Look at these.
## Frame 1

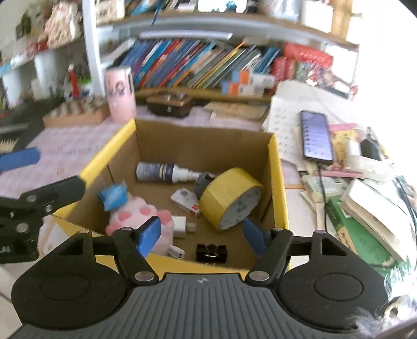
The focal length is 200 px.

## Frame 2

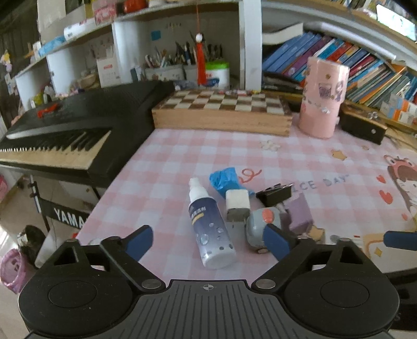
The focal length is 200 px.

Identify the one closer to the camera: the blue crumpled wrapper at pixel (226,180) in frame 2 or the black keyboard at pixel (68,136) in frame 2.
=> blue crumpled wrapper
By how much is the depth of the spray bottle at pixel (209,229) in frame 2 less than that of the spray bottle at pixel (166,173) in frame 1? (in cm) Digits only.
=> 15.7
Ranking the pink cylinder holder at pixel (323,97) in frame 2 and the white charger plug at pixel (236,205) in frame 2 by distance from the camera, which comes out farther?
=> pink cylinder holder
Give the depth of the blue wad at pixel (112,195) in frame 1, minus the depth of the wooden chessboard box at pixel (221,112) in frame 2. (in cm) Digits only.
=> -12.7
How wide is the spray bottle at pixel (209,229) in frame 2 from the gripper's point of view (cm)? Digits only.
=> 3.1
